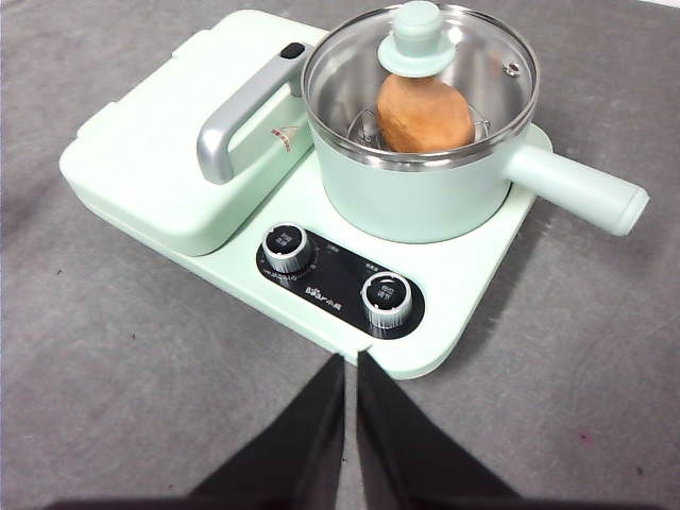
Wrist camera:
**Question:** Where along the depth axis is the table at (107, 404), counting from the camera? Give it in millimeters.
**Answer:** 368 millimeters

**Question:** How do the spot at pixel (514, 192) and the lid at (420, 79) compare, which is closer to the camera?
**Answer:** The lid at (420, 79)

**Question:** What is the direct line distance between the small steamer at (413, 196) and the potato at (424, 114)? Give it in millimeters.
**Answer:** 56 millimeters

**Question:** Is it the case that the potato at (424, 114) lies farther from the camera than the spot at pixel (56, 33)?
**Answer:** No

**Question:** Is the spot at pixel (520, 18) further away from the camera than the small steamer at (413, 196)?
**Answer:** Yes

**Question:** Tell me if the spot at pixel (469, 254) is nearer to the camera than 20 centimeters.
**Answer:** No

